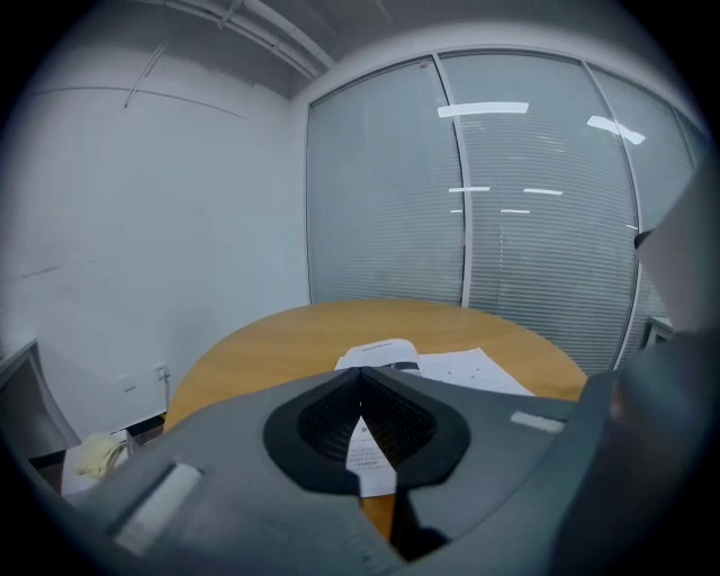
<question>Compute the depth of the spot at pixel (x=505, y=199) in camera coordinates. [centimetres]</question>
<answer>63.3 centimetres</answer>
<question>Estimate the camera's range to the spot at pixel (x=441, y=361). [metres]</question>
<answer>0.325 metres</answer>
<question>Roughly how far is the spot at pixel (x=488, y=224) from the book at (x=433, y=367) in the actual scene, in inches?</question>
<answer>30.7 inches</answer>
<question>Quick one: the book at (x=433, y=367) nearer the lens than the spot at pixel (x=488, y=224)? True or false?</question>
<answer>true</answer>
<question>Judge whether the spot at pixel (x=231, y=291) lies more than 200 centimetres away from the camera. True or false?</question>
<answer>false</answer>
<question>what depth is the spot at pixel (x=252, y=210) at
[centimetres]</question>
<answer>105.4 centimetres</answer>
